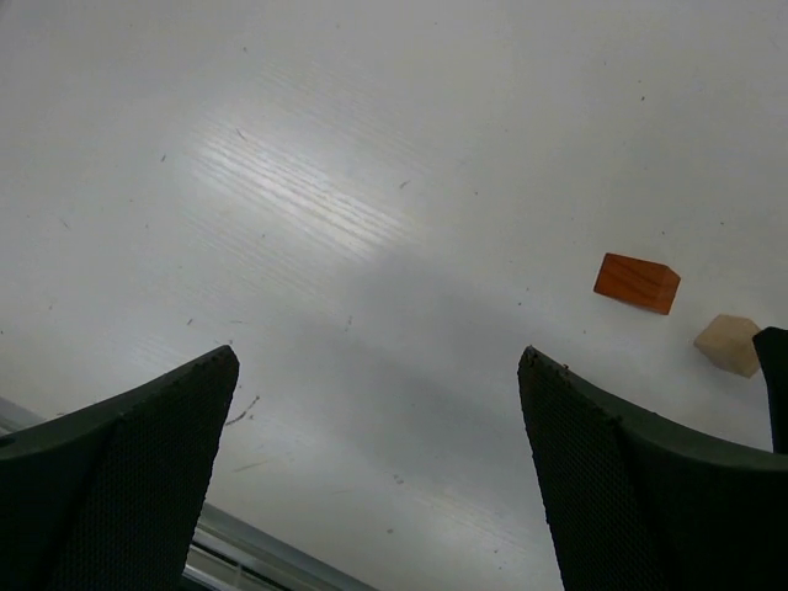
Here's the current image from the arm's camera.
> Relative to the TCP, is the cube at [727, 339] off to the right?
yes
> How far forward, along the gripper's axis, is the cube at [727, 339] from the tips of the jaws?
10.6 cm
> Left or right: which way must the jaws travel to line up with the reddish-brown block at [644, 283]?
right
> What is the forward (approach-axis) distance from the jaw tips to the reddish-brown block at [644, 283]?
13.3 cm
